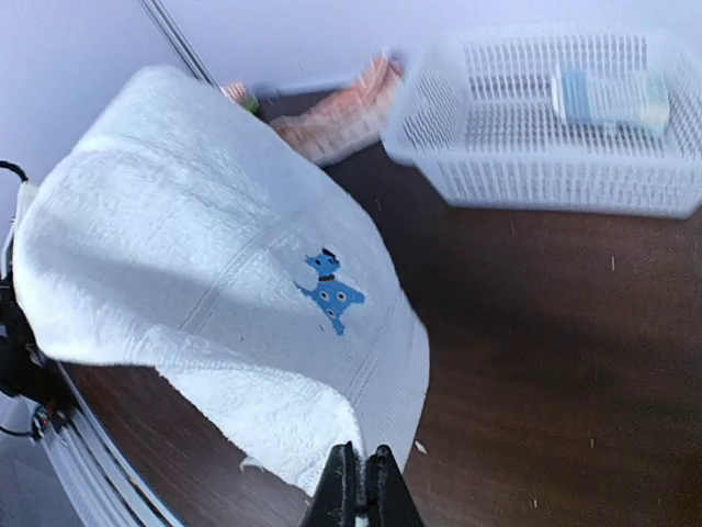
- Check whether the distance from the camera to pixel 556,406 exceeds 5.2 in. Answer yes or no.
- Yes
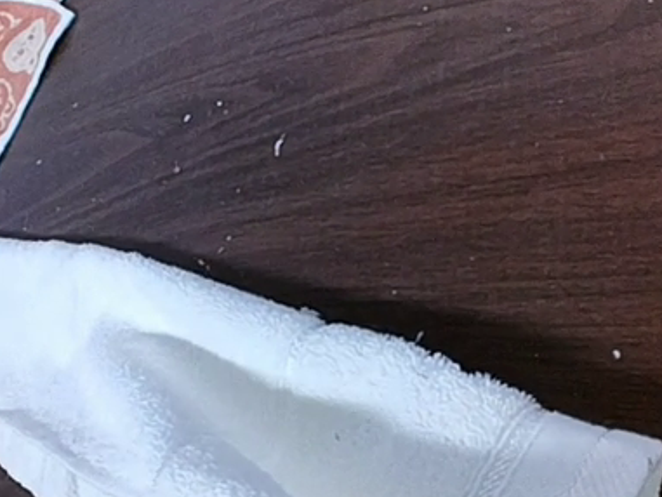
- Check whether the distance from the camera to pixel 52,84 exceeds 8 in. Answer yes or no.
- Yes
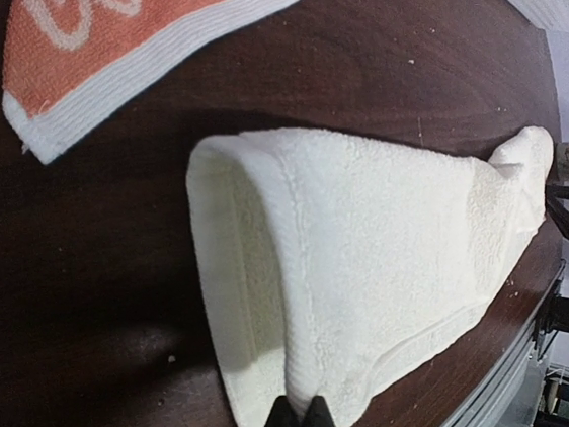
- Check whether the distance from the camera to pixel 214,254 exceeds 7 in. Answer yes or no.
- No
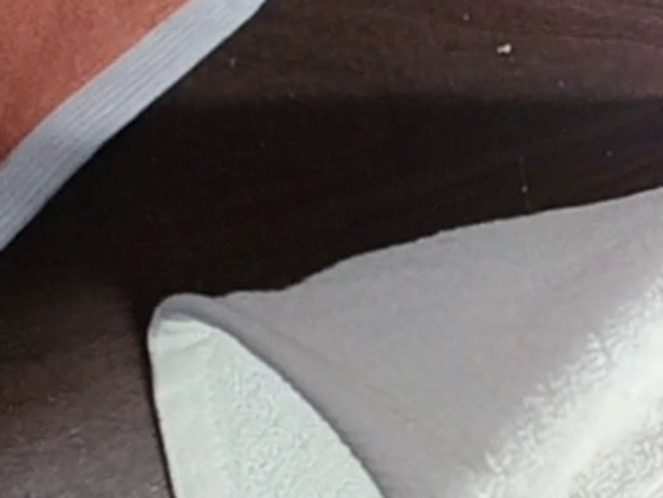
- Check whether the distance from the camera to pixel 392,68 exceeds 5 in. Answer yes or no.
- Yes
